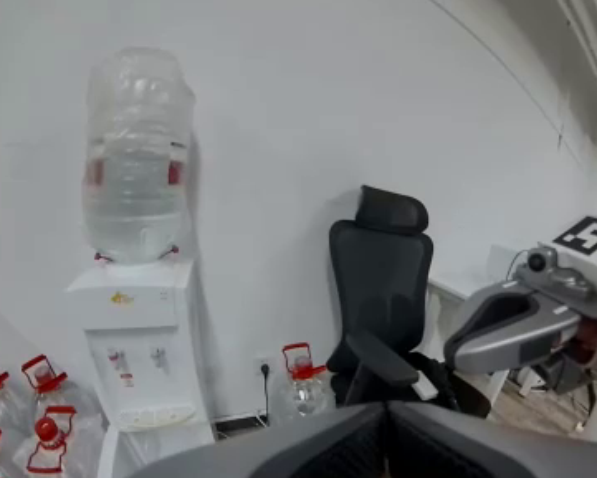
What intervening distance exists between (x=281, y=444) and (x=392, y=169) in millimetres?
1086

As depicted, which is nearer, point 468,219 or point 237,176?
point 237,176

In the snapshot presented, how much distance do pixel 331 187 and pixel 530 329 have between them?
0.88 metres

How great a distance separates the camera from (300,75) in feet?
2.79

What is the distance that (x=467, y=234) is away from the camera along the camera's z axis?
1202 mm

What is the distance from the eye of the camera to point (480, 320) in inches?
6.12

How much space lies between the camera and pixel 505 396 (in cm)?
106.6

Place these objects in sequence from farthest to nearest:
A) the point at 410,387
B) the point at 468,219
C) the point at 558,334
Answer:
the point at 468,219 > the point at 410,387 > the point at 558,334

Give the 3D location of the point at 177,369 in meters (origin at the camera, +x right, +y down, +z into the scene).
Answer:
(-0.346, 0.334, 0.627)

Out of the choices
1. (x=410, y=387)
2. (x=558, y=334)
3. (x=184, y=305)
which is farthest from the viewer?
(x=410, y=387)

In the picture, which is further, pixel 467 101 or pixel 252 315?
pixel 467 101

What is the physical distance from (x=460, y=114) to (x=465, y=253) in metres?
0.77

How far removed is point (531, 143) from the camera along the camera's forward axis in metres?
1.27

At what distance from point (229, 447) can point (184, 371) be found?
0.70 m

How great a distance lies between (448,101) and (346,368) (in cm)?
132.5

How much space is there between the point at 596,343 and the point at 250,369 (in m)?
1.09

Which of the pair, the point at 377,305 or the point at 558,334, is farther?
the point at 377,305

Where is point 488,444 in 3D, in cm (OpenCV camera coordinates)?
(5.3, 6.1, 4.4)

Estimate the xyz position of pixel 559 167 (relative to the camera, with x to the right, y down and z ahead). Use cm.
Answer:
(220.8, -77.8, 144.7)

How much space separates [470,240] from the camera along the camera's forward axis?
1.22m

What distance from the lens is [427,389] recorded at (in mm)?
717

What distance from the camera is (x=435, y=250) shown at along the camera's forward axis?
3.784 ft

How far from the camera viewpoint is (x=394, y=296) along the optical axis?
937mm
